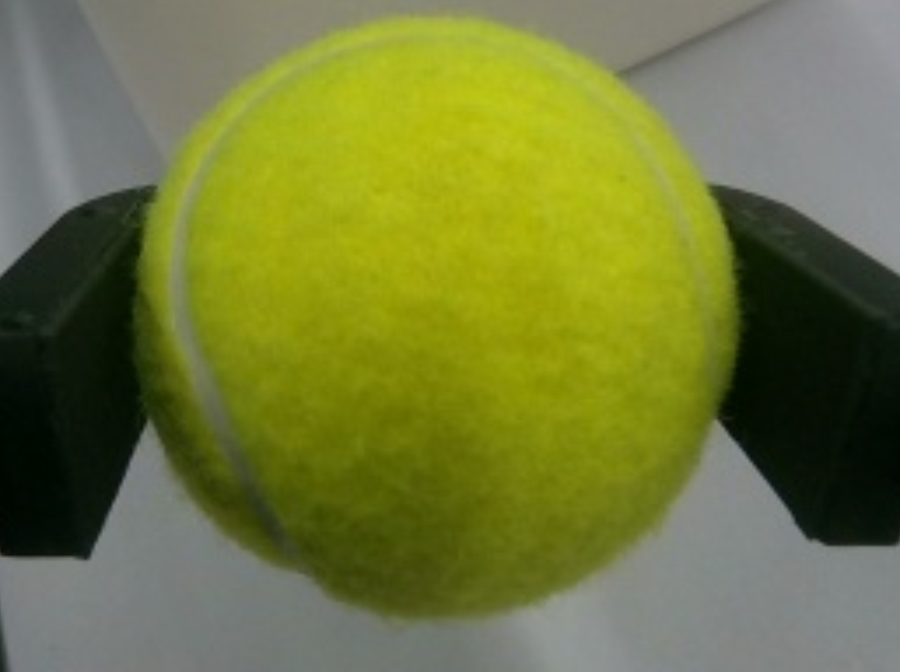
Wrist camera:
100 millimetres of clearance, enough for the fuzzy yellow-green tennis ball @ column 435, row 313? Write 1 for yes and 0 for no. 1
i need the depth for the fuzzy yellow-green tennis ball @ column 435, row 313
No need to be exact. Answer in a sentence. The fuzzy yellow-green tennis ball @ column 435, row 313 lies at roughly 7 centimetres from the camera.
